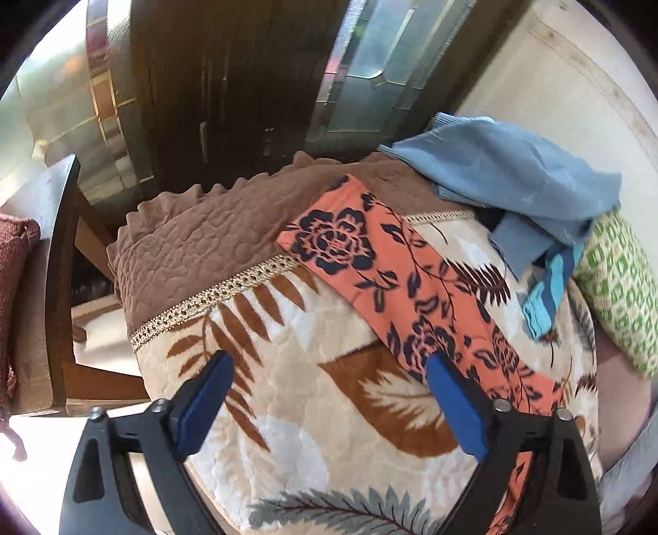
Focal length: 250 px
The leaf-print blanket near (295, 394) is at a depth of 17cm.
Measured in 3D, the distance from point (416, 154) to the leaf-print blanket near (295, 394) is 36cm.
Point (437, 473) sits 17cm from the camera.
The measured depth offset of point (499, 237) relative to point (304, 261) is 11cm.
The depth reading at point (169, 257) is 19cm.
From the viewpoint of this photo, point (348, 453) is 16cm away.
